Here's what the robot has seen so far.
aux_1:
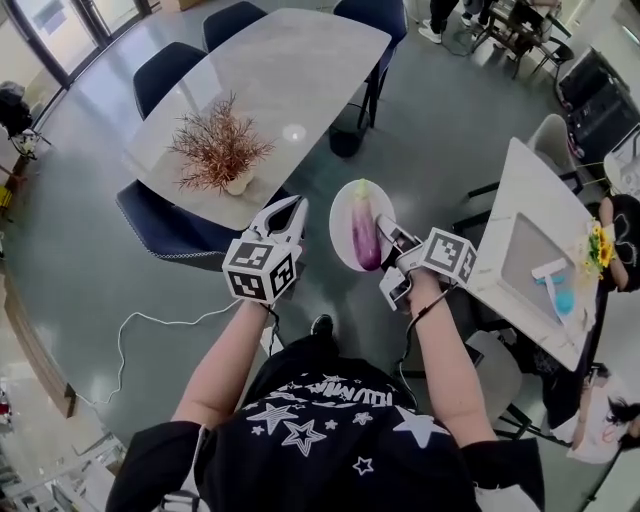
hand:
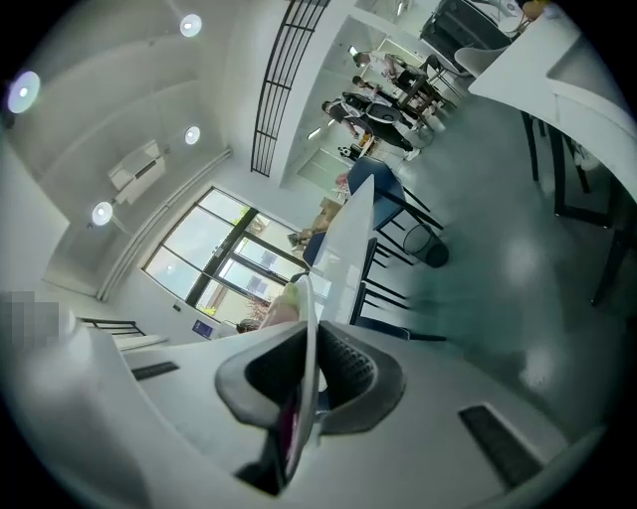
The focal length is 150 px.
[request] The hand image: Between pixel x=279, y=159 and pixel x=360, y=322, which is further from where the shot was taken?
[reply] Pixel x=279, y=159.
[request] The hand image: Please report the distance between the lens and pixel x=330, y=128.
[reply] 6.18 m.
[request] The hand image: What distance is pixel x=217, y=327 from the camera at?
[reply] 3.01 m.
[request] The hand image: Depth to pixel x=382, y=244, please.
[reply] 1.76 m.
